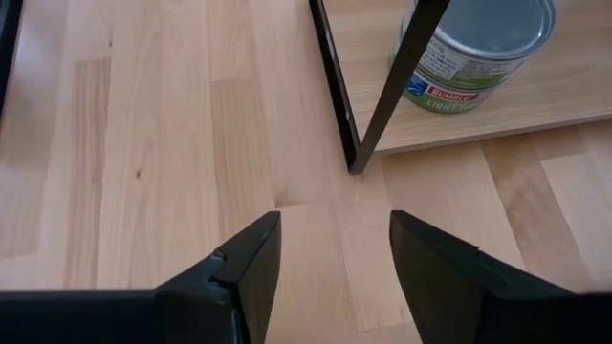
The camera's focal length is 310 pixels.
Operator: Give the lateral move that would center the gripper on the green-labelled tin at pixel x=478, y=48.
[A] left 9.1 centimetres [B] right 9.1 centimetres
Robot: B
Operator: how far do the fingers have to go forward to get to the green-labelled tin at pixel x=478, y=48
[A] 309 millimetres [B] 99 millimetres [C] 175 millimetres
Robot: B
